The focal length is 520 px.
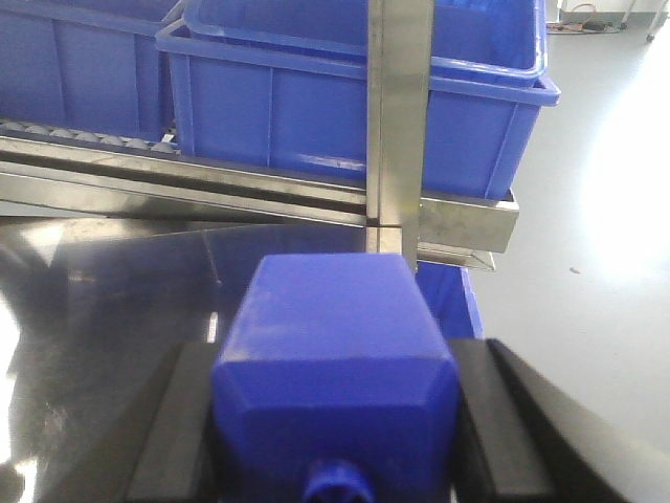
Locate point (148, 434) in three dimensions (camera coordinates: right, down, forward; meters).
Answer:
(-0.029, 0.032, 0.081)

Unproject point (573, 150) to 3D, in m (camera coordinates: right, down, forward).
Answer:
(1.231, -0.428, 2.692)

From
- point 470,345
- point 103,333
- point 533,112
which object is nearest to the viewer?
point 470,345

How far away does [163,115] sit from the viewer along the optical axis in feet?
2.383

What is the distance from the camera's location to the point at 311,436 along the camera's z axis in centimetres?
8.0

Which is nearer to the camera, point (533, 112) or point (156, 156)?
point (533, 112)

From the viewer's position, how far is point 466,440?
0.084 m

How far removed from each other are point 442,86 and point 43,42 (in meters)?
0.499

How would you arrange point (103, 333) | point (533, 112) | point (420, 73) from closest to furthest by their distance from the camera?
point (103, 333), point (420, 73), point (533, 112)

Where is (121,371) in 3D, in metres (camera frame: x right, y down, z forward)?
(-0.180, 0.117, 0.439)

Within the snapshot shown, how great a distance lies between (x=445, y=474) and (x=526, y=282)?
1804 mm

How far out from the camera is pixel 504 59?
739 mm

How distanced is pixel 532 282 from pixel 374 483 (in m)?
1.822

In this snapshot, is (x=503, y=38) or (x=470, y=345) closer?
(x=470, y=345)

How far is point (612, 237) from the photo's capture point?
2.015m

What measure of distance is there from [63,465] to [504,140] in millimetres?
552

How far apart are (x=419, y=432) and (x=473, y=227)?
618 mm

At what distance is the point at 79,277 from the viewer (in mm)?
549

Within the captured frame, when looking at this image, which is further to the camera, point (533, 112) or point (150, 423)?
point (533, 112)

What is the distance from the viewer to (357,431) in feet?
0.259

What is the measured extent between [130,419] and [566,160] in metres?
2.793

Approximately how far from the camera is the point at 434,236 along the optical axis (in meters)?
0.688

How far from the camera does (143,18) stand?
73.1 centimetres
